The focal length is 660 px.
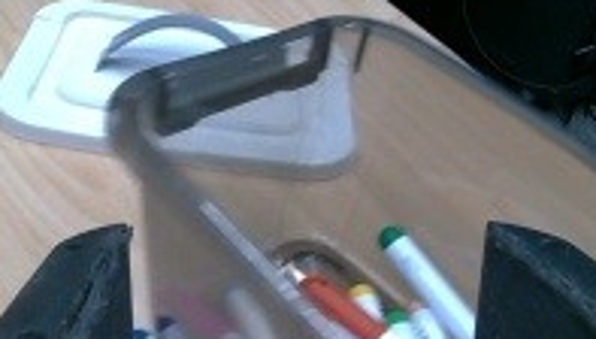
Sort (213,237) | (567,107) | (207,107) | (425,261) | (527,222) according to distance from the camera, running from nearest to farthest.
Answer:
(213,237), (207,107), (527,222), (425,261), (567,107)

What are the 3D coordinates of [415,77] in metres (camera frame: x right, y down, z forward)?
(0.056, -0.043, 0.324)

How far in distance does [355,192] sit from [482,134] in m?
0.088

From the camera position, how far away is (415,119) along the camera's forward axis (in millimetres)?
333

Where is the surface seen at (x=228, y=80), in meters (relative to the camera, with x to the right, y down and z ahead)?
(-0.030, -0.037, 0.281)

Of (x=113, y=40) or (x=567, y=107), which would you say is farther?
(x=567, y=107)

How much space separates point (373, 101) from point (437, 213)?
6.6 cm

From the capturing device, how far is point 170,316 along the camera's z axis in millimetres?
285

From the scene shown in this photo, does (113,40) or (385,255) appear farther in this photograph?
(113,40)

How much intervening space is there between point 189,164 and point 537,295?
0.716 ft

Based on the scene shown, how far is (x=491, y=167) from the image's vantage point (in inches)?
12.39

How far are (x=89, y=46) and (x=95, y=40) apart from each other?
0.033 feet

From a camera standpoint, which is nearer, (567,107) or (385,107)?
(385,107)

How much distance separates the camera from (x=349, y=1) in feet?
2.091

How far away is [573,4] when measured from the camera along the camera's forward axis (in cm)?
166.4

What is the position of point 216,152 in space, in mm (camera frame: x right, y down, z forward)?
(-38, -7, 301)

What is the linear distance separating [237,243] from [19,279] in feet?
0.587

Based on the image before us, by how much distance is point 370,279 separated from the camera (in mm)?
369

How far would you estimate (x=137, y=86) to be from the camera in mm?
246

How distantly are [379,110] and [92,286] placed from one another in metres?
0.276

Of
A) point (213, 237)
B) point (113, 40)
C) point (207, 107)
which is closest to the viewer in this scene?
point (213, 237)

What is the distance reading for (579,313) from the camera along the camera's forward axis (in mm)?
79

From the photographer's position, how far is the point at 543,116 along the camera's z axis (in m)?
0.296
